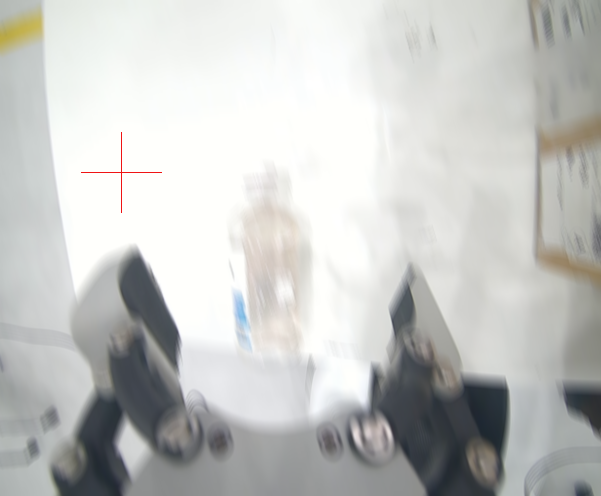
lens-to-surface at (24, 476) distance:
140.4 cm
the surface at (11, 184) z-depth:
100.0 cm
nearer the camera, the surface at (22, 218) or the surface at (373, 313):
the surface at (373, 313)
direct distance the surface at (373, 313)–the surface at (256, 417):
108.2 cm
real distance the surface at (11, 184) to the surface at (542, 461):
210.0 cm
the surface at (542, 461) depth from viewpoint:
56.5 cm
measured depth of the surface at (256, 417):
107.3 cm
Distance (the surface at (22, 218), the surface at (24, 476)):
195.2 cm
